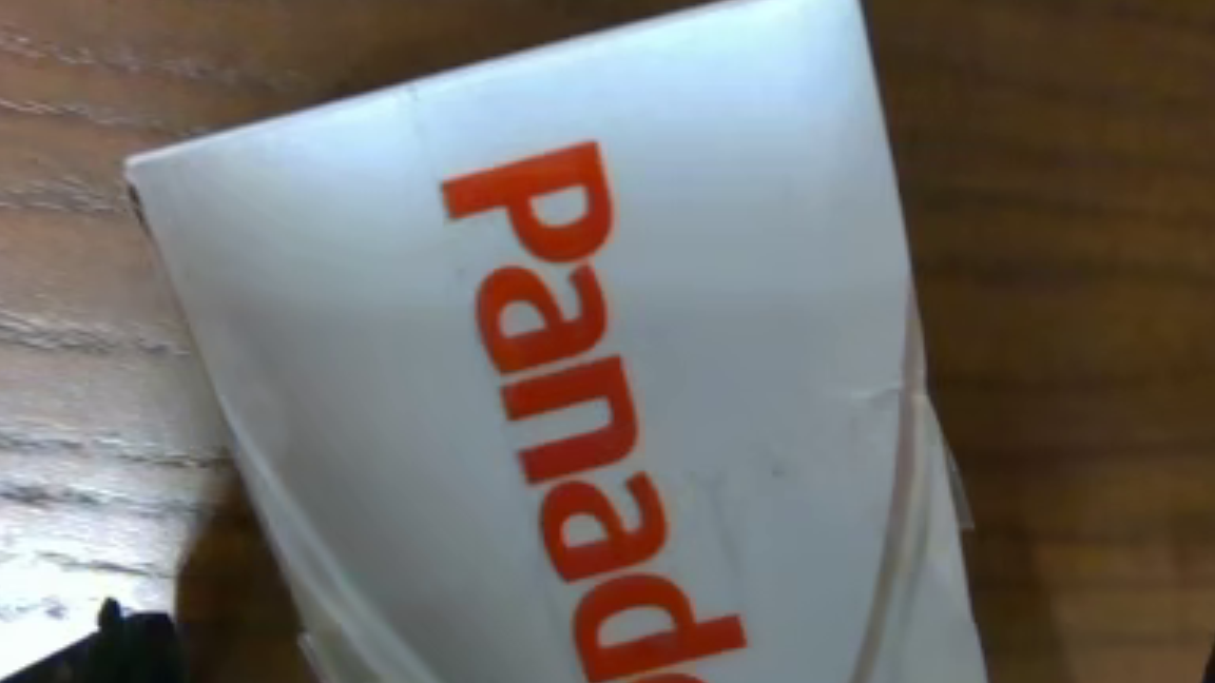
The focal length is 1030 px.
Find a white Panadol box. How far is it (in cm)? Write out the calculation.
Pixel: (539, 267)
Endpoints: (286, 569), (936, 435)
Apparent size = √((936 − 286)² + (569 − 435)²) = 664 px
Physical size ≈ 4.7 cm
Depth = focal length × physical size / apparent size = 1030 × 4.7 / 664 = 7.3 cm
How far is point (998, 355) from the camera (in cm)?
10.4
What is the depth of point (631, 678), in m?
0.072
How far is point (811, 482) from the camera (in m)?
0.071
